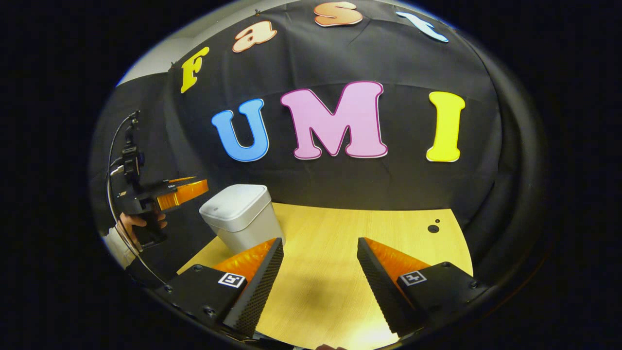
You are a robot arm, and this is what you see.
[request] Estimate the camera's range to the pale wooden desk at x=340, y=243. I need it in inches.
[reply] Approx. 22.1 inches.
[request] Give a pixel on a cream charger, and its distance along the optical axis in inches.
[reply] Not in view.
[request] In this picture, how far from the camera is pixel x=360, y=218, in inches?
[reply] Approx. 26.5 inches.
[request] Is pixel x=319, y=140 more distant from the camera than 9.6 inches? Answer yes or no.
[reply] Yes.
